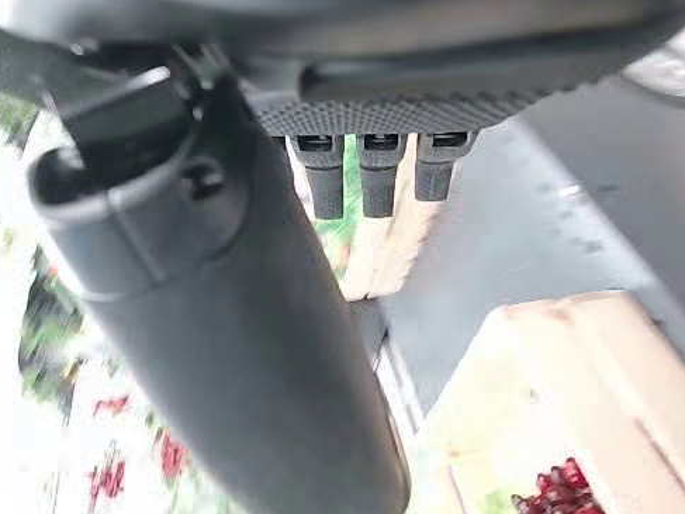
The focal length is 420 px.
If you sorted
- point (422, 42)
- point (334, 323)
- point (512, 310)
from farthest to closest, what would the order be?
point (512, 310)
point (334, 323)
point (422, 42)

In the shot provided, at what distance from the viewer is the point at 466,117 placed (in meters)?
0.086

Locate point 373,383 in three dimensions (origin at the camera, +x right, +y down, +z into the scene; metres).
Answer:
(0.007, 0.028, 0.093)

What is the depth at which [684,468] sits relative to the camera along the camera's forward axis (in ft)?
1.045

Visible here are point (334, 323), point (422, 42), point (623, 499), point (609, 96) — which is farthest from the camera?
point (609, 96)

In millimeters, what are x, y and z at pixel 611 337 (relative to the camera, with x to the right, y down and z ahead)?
(240, 72, 388)

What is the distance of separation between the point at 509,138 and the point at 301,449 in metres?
0.542

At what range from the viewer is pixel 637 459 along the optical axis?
32.1 cm

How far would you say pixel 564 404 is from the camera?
1.136ft

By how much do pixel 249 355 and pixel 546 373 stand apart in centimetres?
35.8

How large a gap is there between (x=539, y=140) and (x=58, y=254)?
0.547 meters

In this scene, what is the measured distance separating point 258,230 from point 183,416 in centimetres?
3.6

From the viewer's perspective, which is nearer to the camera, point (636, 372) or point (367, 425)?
point (367, 425)

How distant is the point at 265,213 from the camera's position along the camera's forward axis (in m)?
0.066

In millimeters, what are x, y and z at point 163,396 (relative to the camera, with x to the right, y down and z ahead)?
(-31, 24, 71)

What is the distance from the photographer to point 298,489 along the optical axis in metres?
0.087

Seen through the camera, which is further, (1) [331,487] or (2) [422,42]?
(1) [331,487]

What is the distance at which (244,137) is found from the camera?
0.200 feet

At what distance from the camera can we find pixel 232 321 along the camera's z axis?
2.59 inches

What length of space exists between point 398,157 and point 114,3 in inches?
4.81

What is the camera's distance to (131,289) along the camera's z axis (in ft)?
0.196

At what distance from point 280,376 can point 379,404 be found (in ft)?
0.102

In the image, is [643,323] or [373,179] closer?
[373,179]
